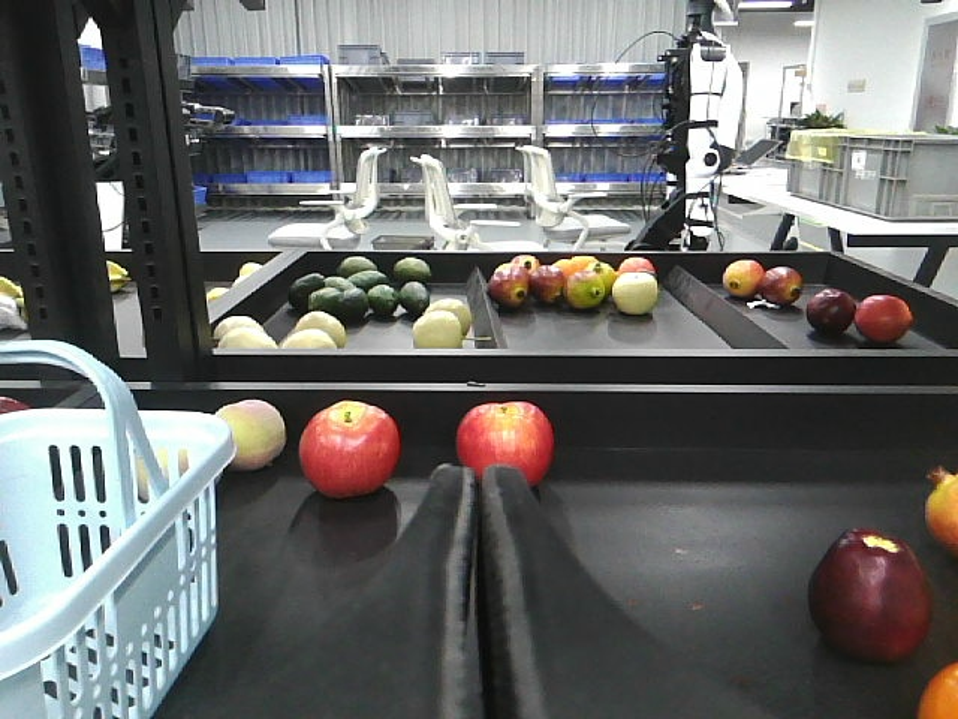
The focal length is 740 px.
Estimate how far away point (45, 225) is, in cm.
84.2
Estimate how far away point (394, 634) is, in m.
0.071
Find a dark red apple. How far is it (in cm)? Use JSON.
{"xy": [871, 595], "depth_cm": 49.3}
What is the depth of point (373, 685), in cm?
6.2
